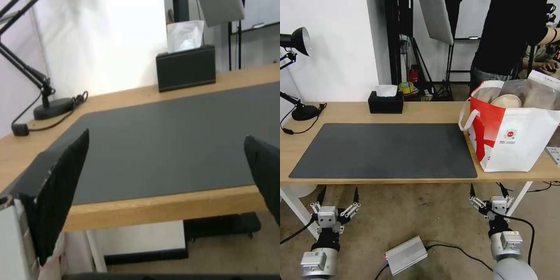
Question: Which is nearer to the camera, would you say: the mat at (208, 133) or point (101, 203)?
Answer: Point (101, 203) is closest.

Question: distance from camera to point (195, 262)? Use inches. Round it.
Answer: The camera is 44 in from point (195, 262).

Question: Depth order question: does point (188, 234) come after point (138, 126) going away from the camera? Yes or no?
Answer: yes

